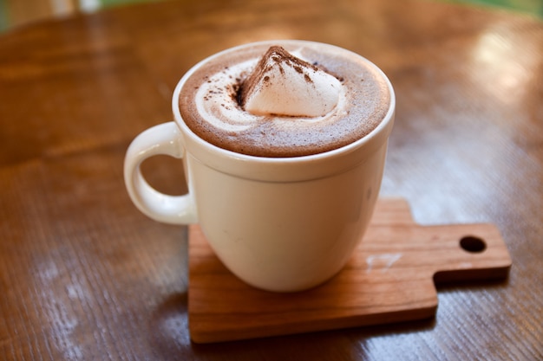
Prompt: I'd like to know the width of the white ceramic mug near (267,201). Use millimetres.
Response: About 95 millimetres

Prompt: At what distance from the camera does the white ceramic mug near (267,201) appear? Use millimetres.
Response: About 337 millimetres

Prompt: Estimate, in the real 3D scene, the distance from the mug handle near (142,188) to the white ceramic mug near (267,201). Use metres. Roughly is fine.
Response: About 0.08 metres

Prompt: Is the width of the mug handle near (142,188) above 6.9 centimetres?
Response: No

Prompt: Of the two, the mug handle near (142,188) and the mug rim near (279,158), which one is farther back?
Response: The mug handle

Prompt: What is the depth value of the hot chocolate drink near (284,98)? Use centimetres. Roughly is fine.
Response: About 35 centimetres

